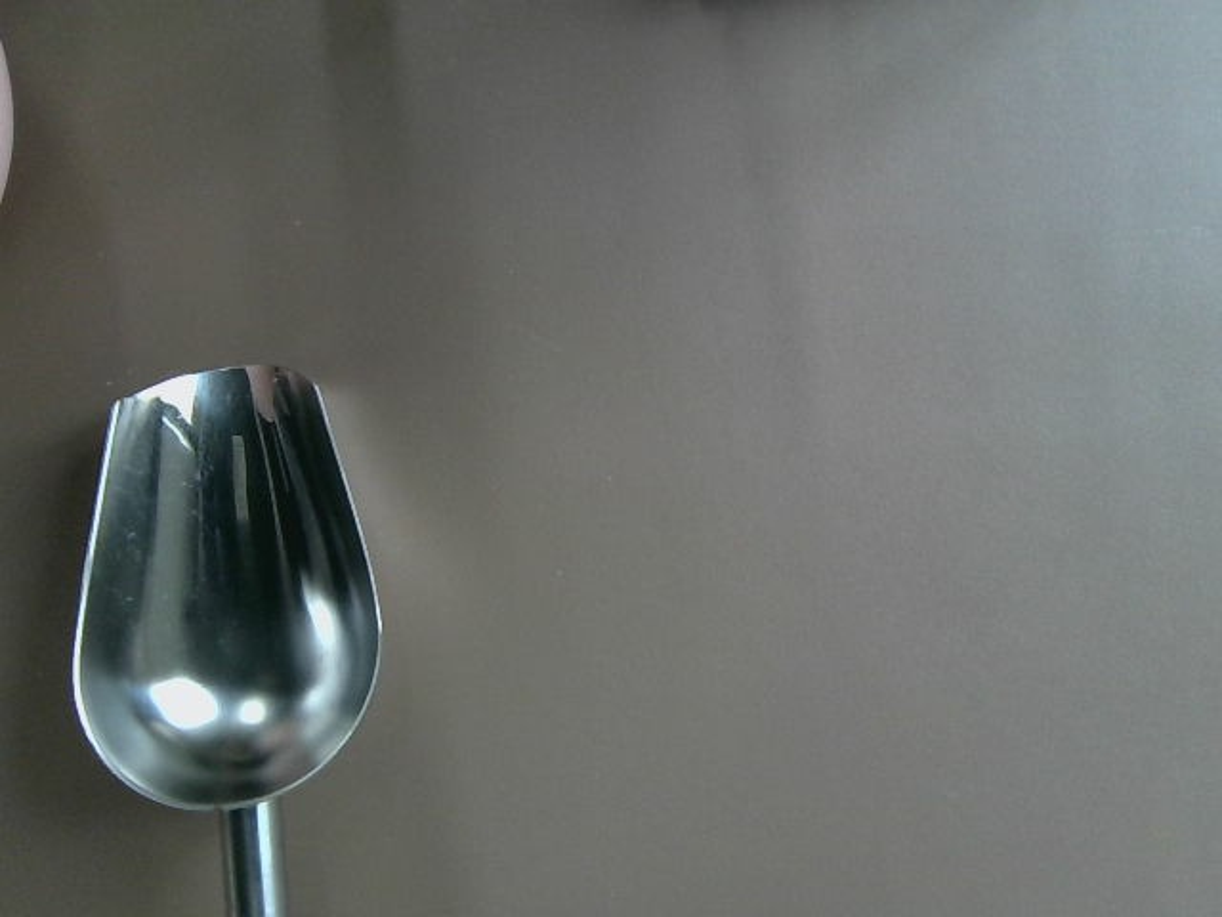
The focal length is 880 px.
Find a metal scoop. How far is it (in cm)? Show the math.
Position in the image: (231, 629)
Edges: (207, 806), (261, 368)
Span in the image = sqrt((261 - 207)^2 + (806 - 368)^2) = 441 px
Real span ≈ 14.7 cm
Depth = focal length * real span / span in the image = 880 * 14.7 / 441 = 29.3 cm
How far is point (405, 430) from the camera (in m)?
0.330
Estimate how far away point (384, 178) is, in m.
0.331
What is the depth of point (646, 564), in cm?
33.6
